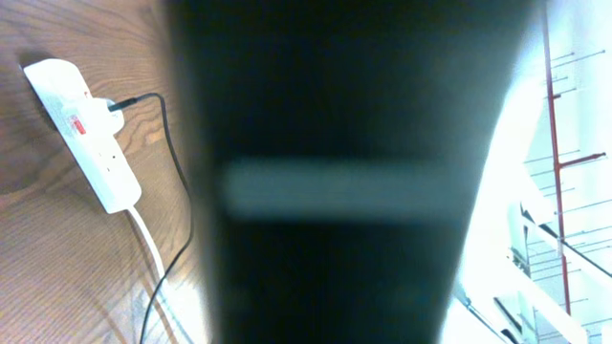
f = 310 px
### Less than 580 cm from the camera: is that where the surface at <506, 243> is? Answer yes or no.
yes

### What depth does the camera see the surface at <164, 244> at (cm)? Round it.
about 53 cm

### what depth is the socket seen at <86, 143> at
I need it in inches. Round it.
about 15 in

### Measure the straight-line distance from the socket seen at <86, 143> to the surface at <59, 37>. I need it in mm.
about 170 mm

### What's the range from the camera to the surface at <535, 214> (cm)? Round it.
about 278 cm

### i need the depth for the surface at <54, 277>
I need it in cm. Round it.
about 33 cm

